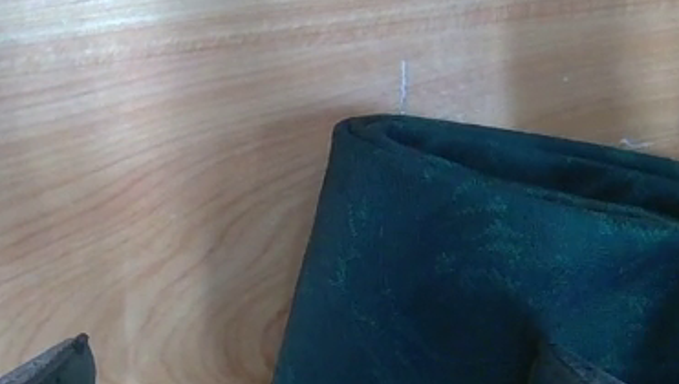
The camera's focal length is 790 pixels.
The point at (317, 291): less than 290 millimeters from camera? yes
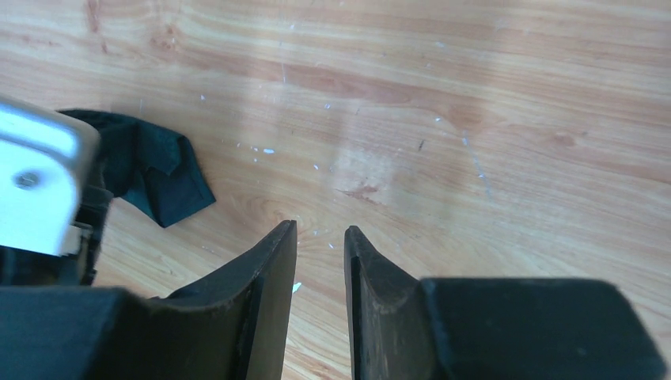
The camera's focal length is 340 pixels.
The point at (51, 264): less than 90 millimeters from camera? no
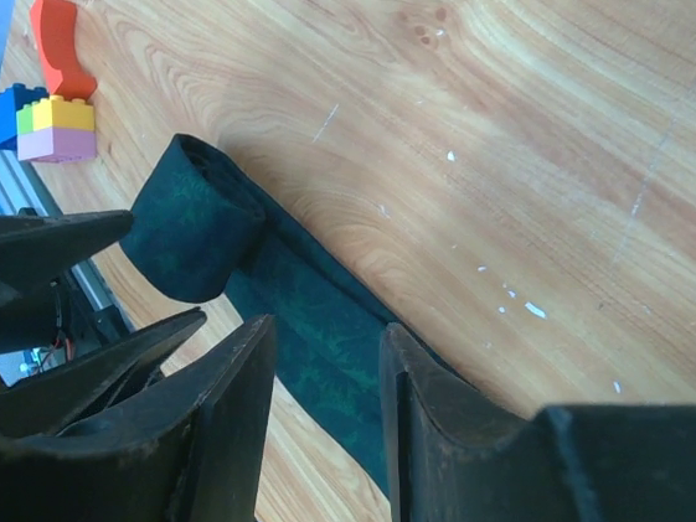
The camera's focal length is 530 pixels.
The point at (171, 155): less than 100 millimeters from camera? no
